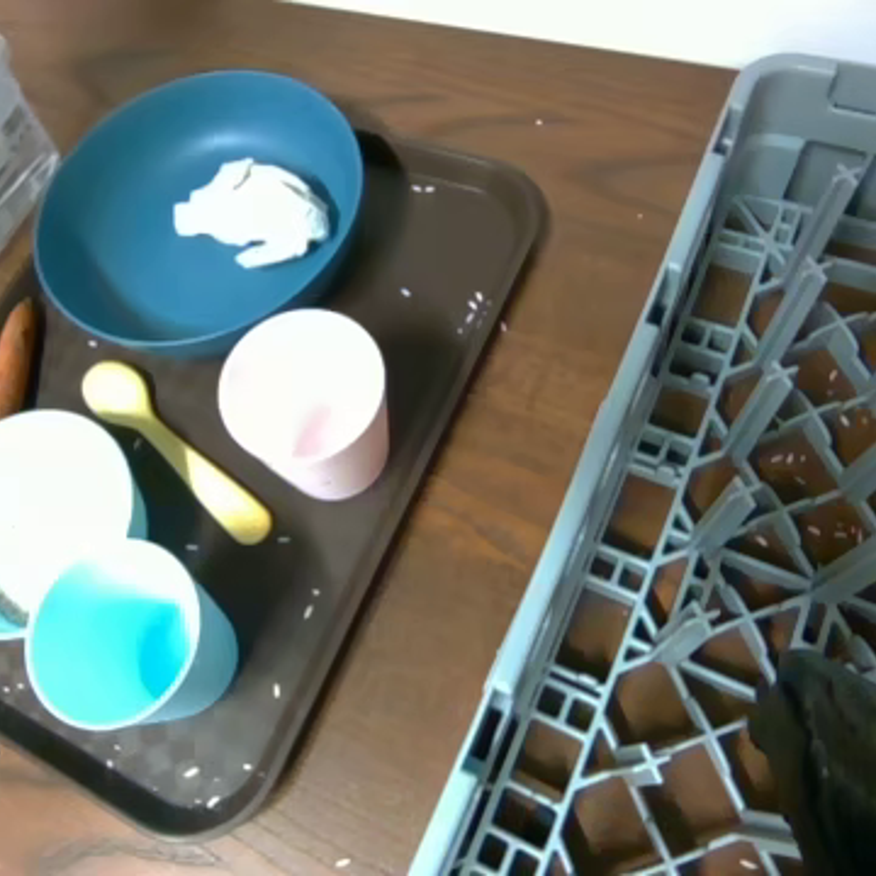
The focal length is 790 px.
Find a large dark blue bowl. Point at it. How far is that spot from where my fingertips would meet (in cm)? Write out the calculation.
Where the fingertips would meet: at (360, 724), depth ≈ 9.5 cm
Large dark blue bowl: at (144, 283), depth ≈ 50.1 cm
Ahead = object depth - fingertip depth = 50.1 - 9.5 = 40.6 cm
Right of the fingertips ≈ -13.8 cm
Down from the fingertips ≈ -13.0 cm
Distance = √(ahead² + right² + down²) = √(40.6² + (-13.8)² + (-13.0)²) = 44.8 cm
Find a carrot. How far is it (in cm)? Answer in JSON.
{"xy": [6, 385], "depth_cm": 46.8}
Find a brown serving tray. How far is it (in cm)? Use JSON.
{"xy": [183, 775], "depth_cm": 37.7}
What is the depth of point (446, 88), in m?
0.531
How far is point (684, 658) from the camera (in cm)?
32.8
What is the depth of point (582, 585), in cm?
36.9
